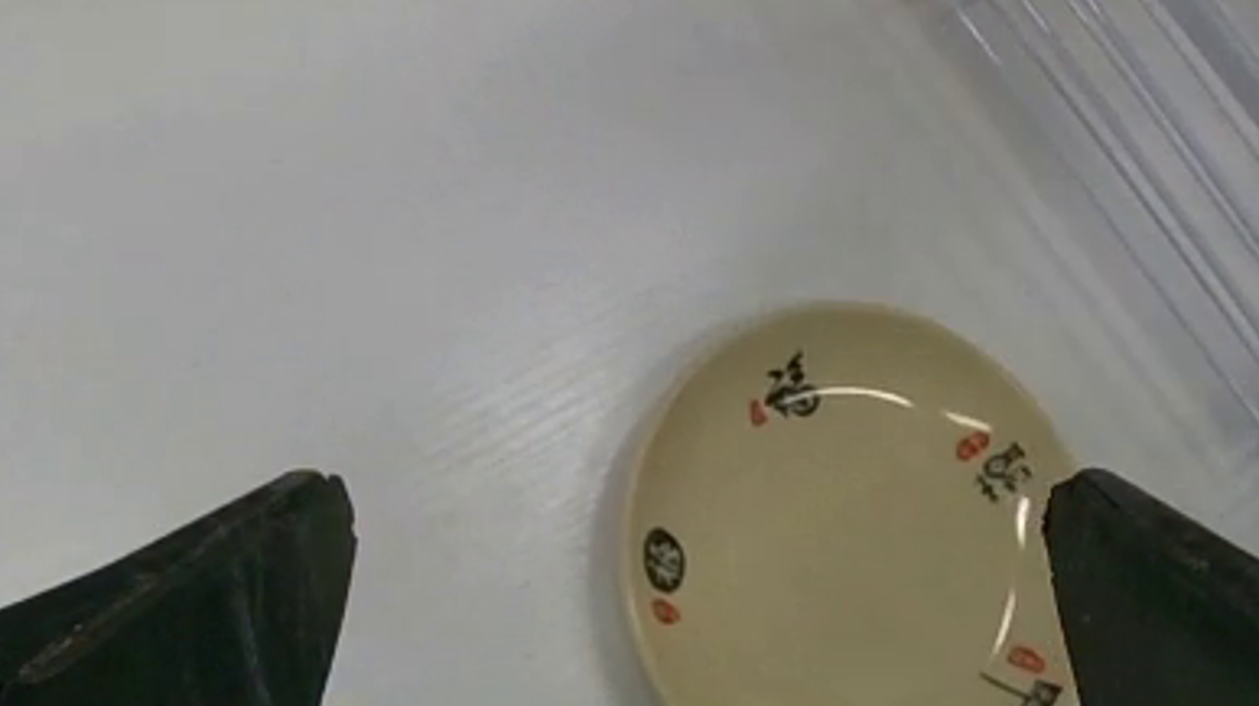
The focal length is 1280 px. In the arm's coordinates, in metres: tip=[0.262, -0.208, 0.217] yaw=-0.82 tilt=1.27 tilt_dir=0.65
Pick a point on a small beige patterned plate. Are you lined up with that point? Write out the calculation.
Small beige patterned plate: at (837, 570)
Going straight down, the gripper lands at: (466, 675)
Gap right in the picture ≈ 0.105 m
Gap up in the picture ≈ 0.033 m
Picture right, in the arm's axes = (cos(yaw), sin(yaw)) = (cos(-0.82), sin(-0.82)) = (0.682, -0.731)
Picture up, in the arm's axes = (-sin(yaw), cos(yaw)) = (0.731, 0.682)
Move = gap right × picture right + gap up × picture up = 0.105 × (0.682, -0.731) + 0.033 × (0.731, 0.682) = (0.096, -0.054) m
Target = tip + move = (0.262, -0.208) + (0.096, -0.054) = (0.358, -0.262) m
Distance to move = √(0.096² + (-0.054)²) = 0.110 m
Lined up (within 0.02 m)? 0.110 ≥ 0.02, so no
